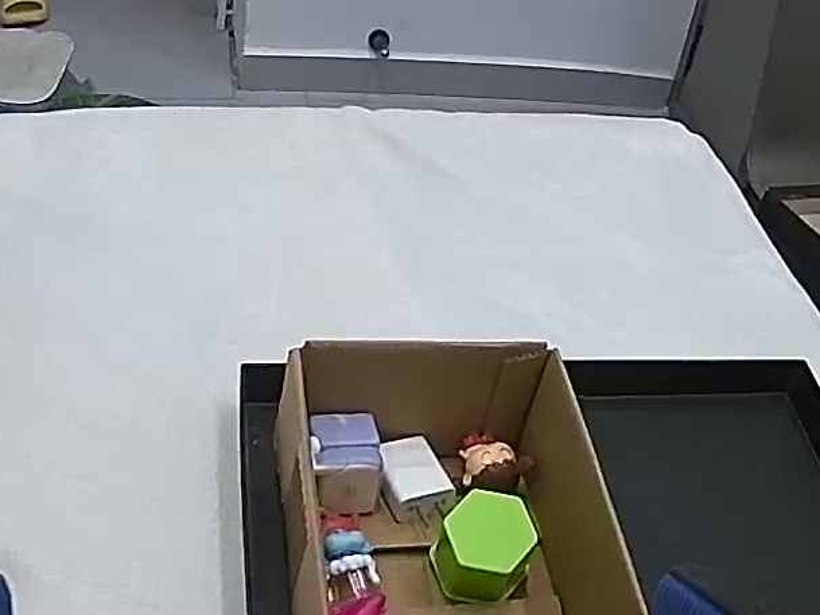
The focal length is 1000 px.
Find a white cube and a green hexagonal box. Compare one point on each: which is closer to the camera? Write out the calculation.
White cube: pixel (416, 474), depth ≈ 53.4 cm
Green hexagonal box: pixel (481, 543), depth ≈ 47.8 cm
Compare the depths: 47.8 < 53.4
Answer: green hexagonal box
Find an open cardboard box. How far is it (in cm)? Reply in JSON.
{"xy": [595, 516], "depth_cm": 46.1}
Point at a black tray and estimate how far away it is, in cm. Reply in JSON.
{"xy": [764, 462], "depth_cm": 59.8}
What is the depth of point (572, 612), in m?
0.48
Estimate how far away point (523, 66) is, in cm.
178.5
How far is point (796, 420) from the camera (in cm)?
62.7
